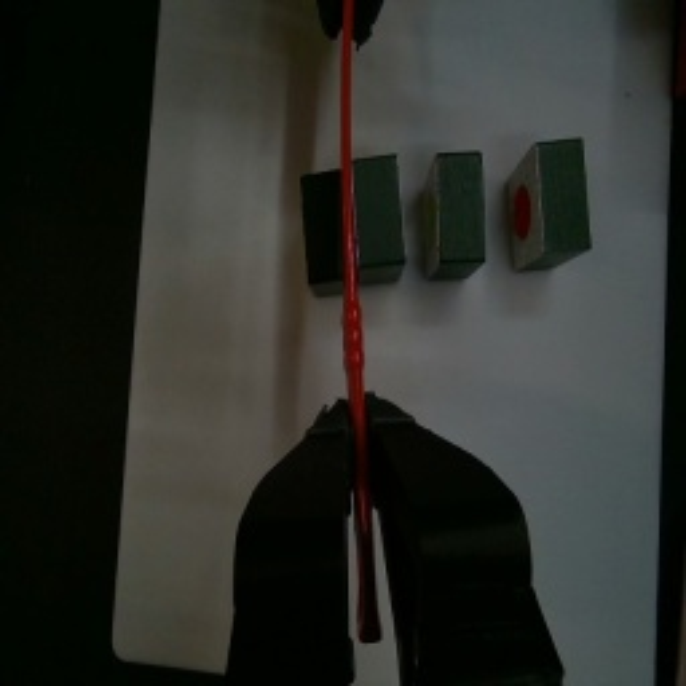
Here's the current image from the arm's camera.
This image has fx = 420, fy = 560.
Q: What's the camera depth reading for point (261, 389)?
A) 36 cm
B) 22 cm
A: B) 22 cm
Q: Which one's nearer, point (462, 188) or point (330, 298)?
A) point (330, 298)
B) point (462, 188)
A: B) point (462, 188)
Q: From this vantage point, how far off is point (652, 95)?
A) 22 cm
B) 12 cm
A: A) 22 cm
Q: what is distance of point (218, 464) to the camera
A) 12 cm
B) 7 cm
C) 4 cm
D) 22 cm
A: D) 22 cm
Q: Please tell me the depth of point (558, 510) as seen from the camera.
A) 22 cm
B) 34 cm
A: A) 22 cm
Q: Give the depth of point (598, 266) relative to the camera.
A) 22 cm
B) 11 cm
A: A) 22 cm
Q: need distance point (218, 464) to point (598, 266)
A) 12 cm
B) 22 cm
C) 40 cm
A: B) 22 cm
